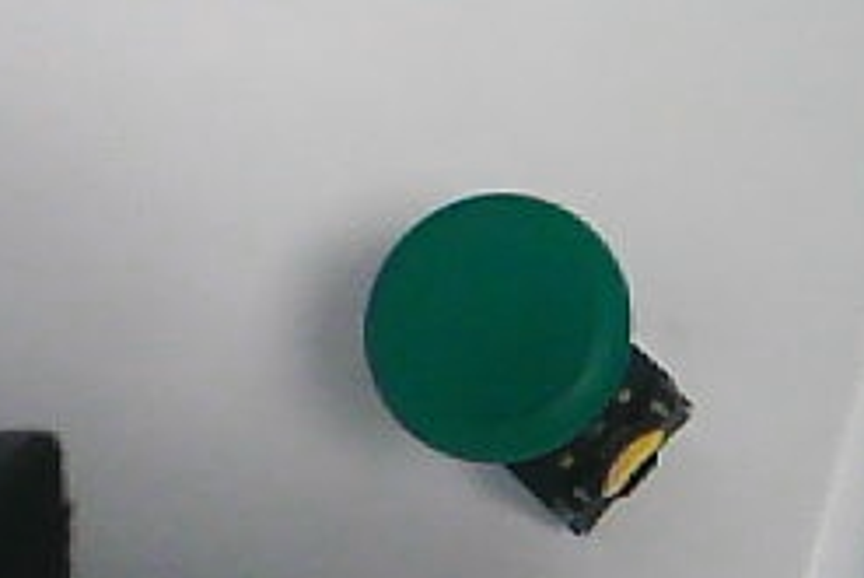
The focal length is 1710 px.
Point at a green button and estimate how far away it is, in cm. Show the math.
Position in the image: (498, 299)
Opposite edges: (496, 194), (496, 460)
Span in pixels = 460 - 194 = 266 px
Actual span ≈ 3.7 cm
Depth = focal length · actual span / span in pixels = 1710 · 3.7 / 266 = 23.8 cm
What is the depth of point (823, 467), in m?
0.298
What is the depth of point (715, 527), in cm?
29.7
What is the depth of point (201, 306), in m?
0.329
